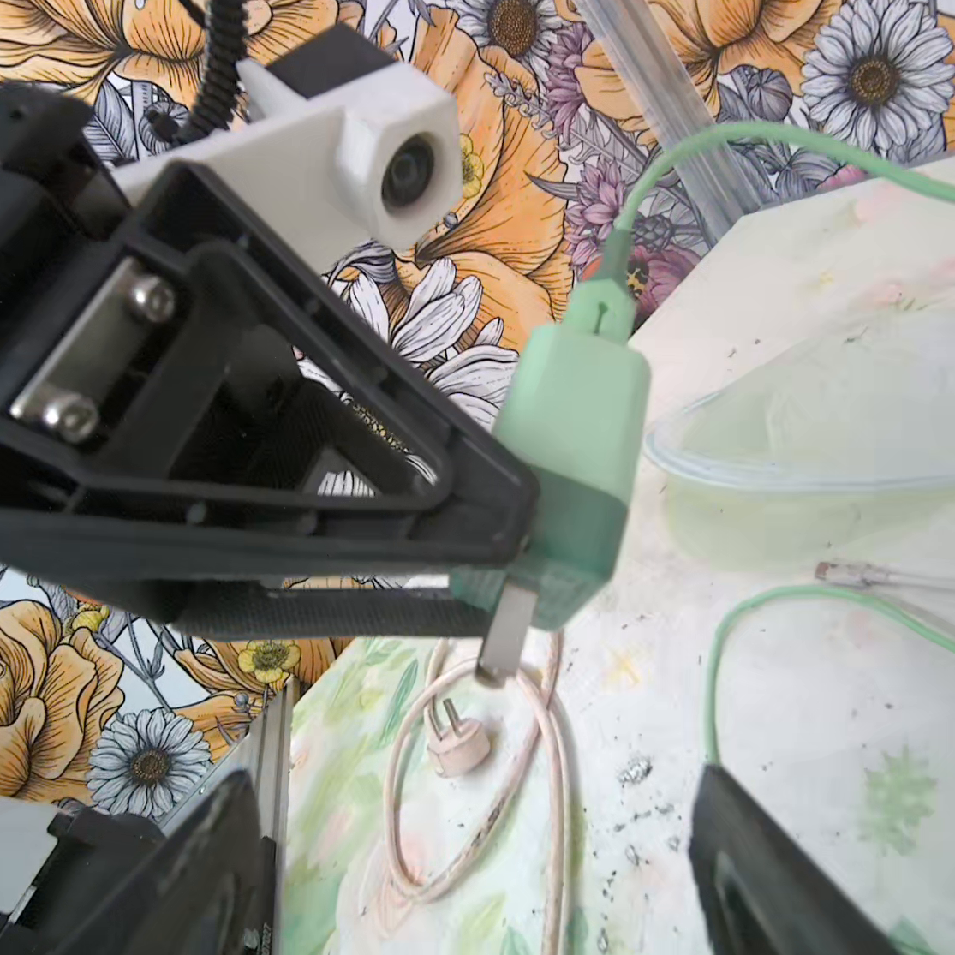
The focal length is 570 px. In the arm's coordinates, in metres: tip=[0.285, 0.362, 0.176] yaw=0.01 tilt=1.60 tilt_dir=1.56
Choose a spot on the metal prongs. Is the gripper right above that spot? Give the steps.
Metal prongs: pixel (504, 635)
Going straight down, the gripper lands at: (468, 801)
Error right in the image ≈ 0.016 m
Error up in the image ≈ 0.019 m
Image right, in the arm's axes = (cos(yaw), sin(yaw)) = (cos(0.01), sin(0.01)) = (1.000, 0.010)
Image up, in the arm's axes = (-sin(yaw), cos(yaw)) = (-0.010, 1.000)
Move = error right × image right + error up × image up = 0.016 × (1.000, 0.010) + 0.019 × (-0.010, 1.000) = (0.016, 0.019) m
Goal = tip + move = (0.285, 0.362) + (0.016, 0.019) = (0.301, 0.381) m
Length of the move = √(0.016² + 0.019²) = 0.025 m
Lined up (within 0.02 m)? 0.025 ≥ 0.02, so no
